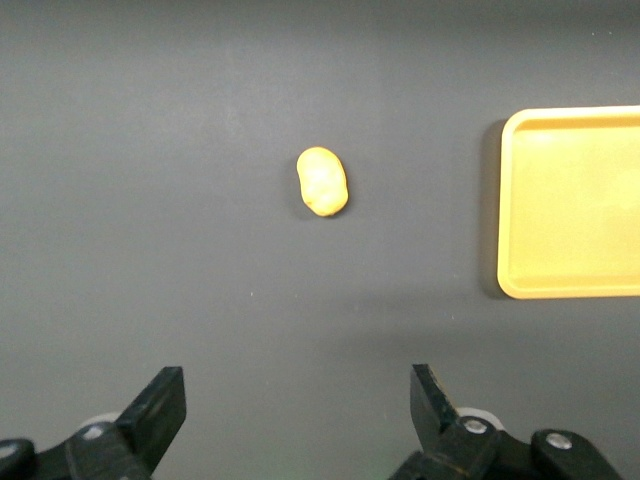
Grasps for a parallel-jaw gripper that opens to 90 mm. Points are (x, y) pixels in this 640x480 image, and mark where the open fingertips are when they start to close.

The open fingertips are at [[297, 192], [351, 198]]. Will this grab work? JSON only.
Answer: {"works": true}

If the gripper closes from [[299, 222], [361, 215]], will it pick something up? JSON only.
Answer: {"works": false, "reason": "slips"}

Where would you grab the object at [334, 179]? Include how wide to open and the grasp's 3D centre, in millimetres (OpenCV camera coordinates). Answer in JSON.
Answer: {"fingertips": [[294, 187], [352, 176]], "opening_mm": 82, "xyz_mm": [1, -88, 542]}

